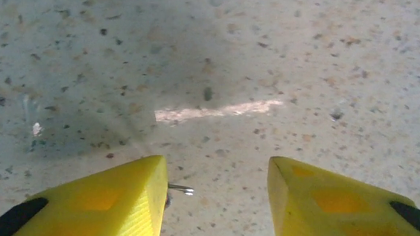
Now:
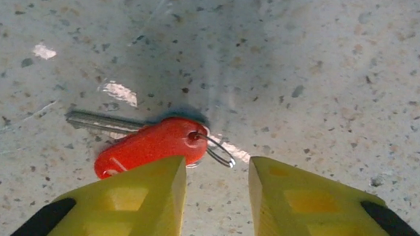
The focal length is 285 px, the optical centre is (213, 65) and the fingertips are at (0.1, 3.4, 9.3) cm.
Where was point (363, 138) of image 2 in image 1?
[298, 89]
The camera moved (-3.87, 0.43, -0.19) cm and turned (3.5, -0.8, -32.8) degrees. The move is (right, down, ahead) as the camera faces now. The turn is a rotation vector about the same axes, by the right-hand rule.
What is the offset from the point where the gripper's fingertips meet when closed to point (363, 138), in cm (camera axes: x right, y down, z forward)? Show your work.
Same point in image 1: (298, 89)
Lens distortion: small
With the camera's turn undone = (298, 89) rotated by (-3.5, 0.8, 32.8) degrees = (271, 150)
Disparity in x = 271 − 363 = -92 px
Pixels from centre = 271 − 213 = 58 px
Depth = (focal length × move right − pixels from centre × move ahead) ÷ disparity = (285 × (-3.87) − 58 × (-0.19)) ÷ (-92) = (-1102.95 − (-11.02)) ÷ (-92) = -1091.93 ÷ (-92) = 11.9 cm
Right of the camera = (x − centre x) × depth ÷ focal length = (363 − 213) × 11.9 ÷ 285 = 6.3 cm
Down from the camera = (y − centre y) × depth ÷ focal length = (138 − 65) × 11.9 ÷ 285 = 3.0 cm
From the fingertips = (right, down, depth) − fingertips = (6.3, 3.0, 11.9) − (0.1, 3.4, 9.3) = (6.2, -0.4, 2.6) cm
Would closing now pinch that exact spot? no
